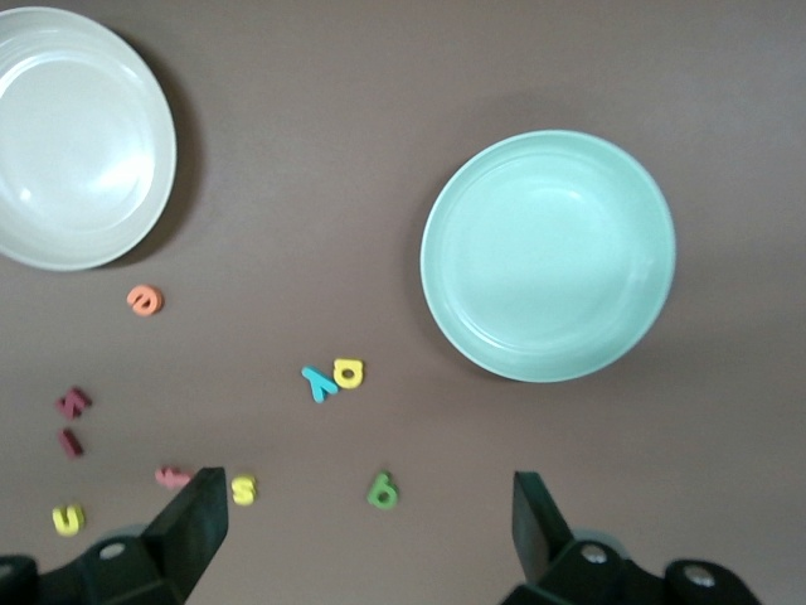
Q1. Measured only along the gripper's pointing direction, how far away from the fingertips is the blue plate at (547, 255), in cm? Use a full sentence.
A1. The gripper's remaining advance to be level with the blue plate at (547, 255) is 24.9 cm.

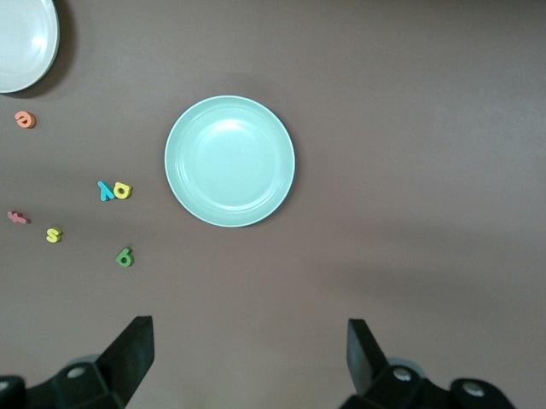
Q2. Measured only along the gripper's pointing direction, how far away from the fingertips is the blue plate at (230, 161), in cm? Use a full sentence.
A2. The gripper's remaining advance to be level with the blue plate at (230, 161) is 36.7 cm.

